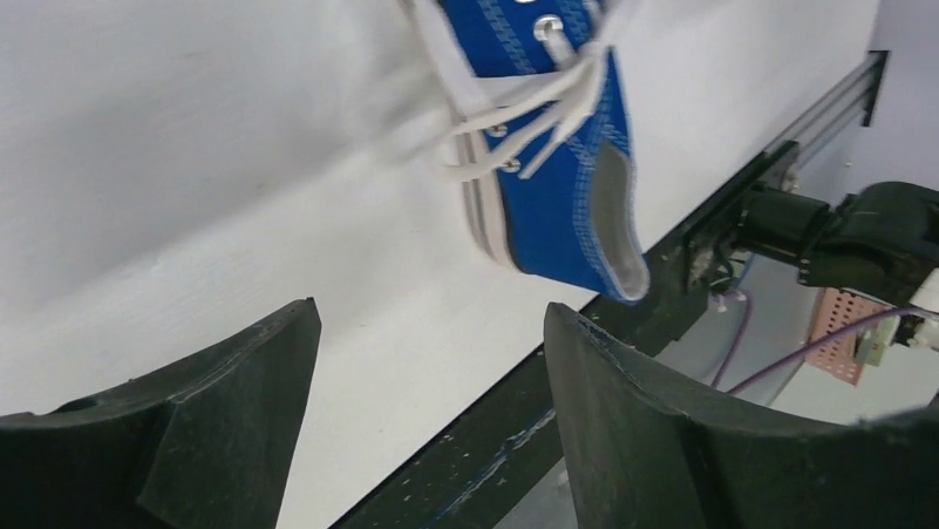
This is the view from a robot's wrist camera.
For alignment with the shoe seen at (x=553, y=189), is a left correction of the hand required? (Y/N)

N

